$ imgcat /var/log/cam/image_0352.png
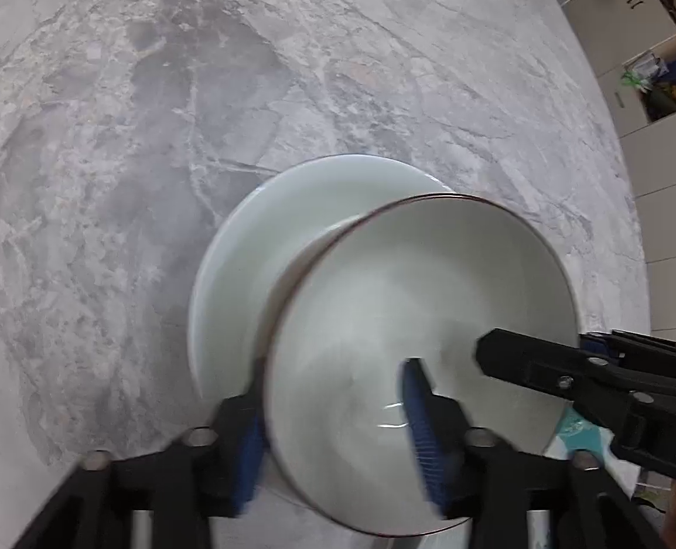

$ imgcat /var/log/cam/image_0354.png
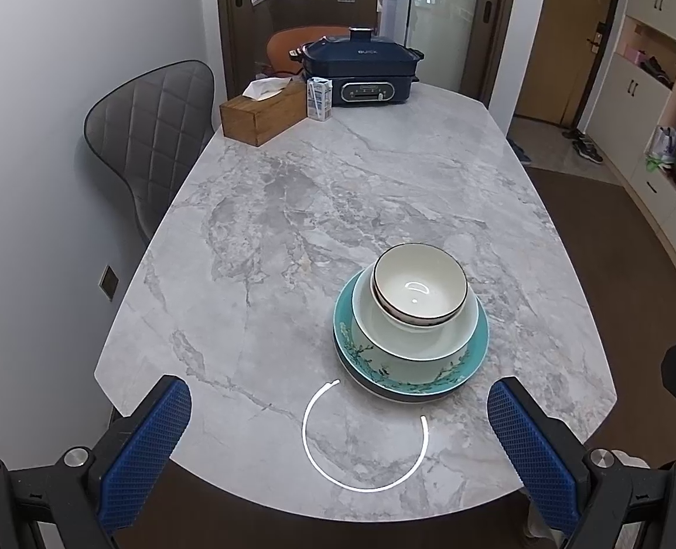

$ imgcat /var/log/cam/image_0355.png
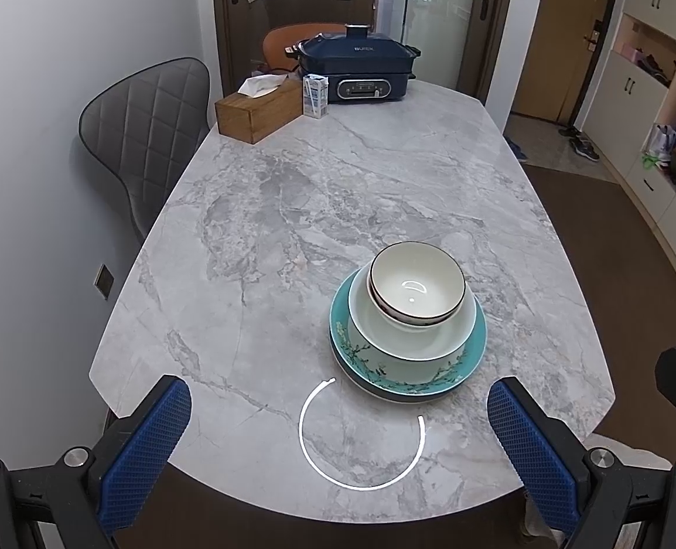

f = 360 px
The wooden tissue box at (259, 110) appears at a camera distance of 75.6 cm.
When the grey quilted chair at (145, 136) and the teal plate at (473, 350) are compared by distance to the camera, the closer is the teal plate.
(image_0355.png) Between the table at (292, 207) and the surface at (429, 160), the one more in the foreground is the table at (292, 207).
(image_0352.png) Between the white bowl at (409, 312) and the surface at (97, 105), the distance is 21.5 cm.
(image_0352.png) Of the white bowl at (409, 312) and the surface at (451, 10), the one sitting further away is the surface at (451, 10).
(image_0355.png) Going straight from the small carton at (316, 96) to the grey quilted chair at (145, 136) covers 52.9 cm.
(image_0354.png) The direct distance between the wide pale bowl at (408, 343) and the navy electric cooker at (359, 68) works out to 78.6 cm.
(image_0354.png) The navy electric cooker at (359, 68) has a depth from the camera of 86.5 cm.
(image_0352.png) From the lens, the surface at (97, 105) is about 16.9 cm away.
